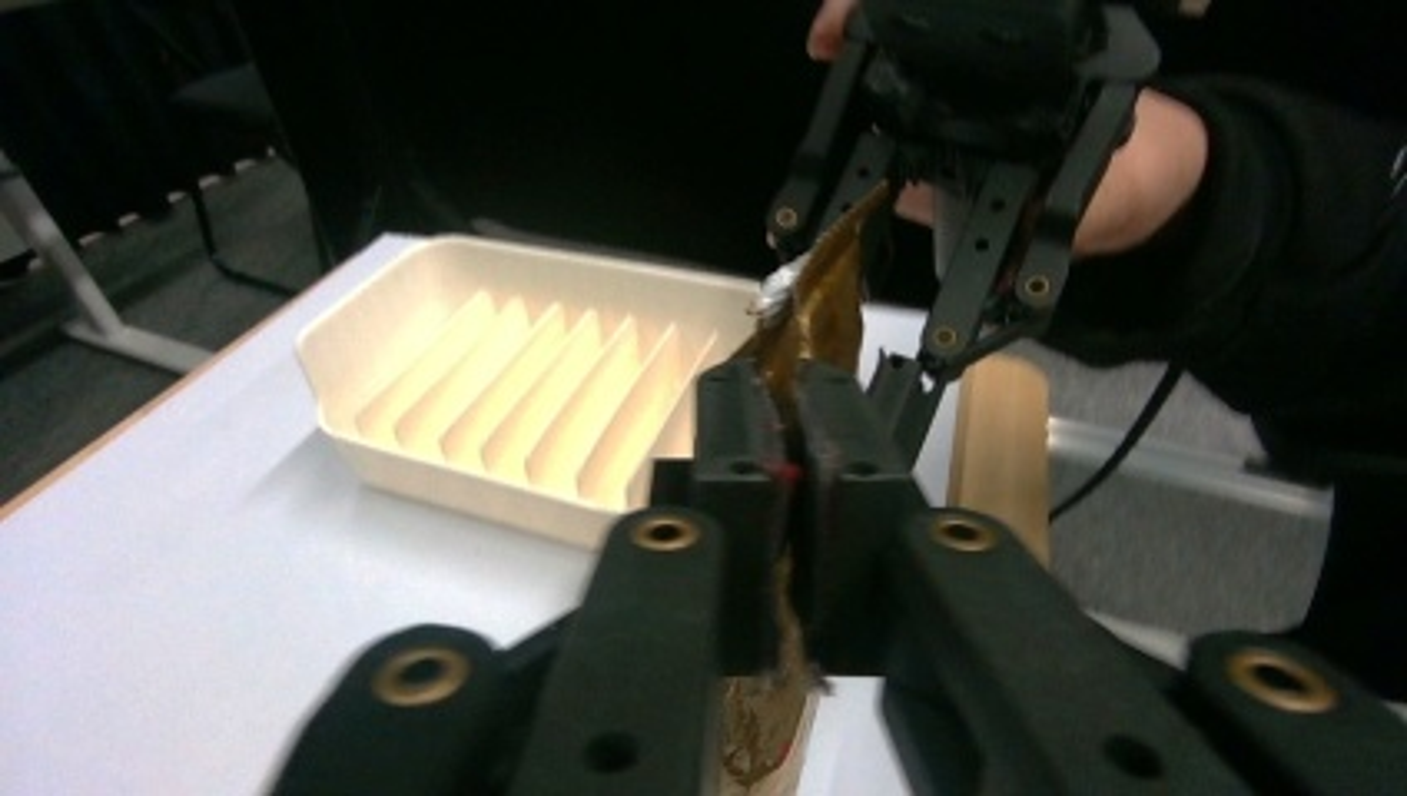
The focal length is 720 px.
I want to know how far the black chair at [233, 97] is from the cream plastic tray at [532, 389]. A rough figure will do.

Around 160 cm.

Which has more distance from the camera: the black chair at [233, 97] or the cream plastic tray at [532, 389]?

The black chair.

